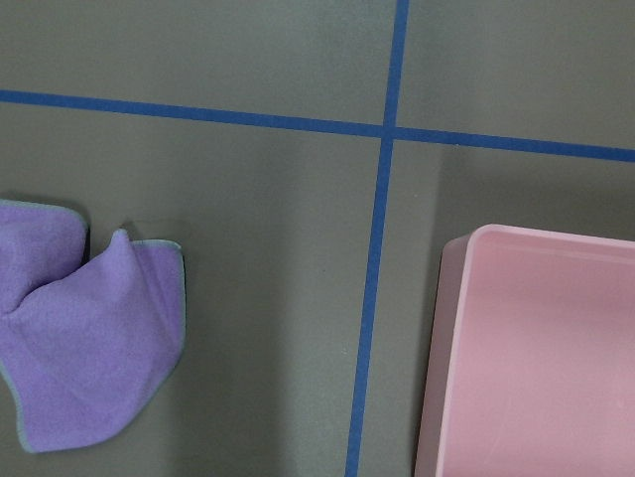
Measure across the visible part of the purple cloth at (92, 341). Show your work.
Real size ≈ 15.0 cm
Edge pixels: (92, 260), (92, 443)
Size in the image = 443 − 260 = 183 px
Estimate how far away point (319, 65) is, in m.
0.373
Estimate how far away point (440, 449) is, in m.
0.274
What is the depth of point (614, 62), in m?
0.363
